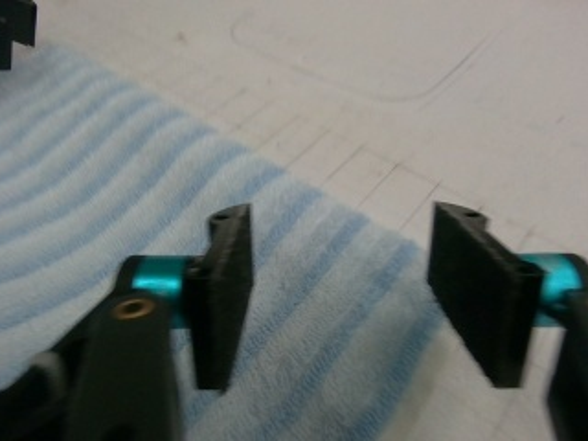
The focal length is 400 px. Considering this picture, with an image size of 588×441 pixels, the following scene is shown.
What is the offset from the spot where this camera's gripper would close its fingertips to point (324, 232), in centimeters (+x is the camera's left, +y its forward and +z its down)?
(0.1, 2.0, -0.2)

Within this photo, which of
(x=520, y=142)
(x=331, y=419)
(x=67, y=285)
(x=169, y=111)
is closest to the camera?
(x=331, y=419)

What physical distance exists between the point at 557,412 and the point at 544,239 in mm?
99

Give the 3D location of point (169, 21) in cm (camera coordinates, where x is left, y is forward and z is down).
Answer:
(8.6, 27.7, -13.8)

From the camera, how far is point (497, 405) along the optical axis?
114 mm

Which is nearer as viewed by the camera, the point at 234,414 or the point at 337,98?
the point at 234,414

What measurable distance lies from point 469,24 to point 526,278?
23.2 centimetres

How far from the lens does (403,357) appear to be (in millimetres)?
124

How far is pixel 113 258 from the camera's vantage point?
0.149 meters

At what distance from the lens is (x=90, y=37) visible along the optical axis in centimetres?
26.9

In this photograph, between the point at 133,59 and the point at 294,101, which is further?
the point at 133,59

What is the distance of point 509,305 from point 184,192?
134 millimetres

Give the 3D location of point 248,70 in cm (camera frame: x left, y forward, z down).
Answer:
(2.6, 23.0, -8.6)

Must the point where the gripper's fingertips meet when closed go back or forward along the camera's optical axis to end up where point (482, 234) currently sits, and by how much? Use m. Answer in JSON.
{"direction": "back", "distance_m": 0.030}

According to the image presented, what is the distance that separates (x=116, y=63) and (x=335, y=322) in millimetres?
212

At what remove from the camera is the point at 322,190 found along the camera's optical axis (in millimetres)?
170

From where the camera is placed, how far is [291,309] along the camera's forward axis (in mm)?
121

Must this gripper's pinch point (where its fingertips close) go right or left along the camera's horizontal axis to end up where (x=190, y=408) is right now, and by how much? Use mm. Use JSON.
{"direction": "left", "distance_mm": 37}

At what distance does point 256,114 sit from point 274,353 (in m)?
0.128

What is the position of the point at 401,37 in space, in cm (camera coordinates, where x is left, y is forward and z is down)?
(-6.5, 24.0, -11.1)

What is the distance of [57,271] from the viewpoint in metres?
0.148

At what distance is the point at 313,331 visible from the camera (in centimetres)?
13.0

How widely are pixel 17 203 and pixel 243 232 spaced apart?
13.9cm

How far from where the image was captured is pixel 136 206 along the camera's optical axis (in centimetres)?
17.0

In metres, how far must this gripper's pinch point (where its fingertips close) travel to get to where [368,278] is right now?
0.025

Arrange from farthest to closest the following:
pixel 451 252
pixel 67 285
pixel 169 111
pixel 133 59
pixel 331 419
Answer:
1. pixel 133 59
2. pixel 169 111
3. pixel 67 285
4. pixel 331 419
5. pixel 451 252

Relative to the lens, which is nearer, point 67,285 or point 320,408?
point 320,408
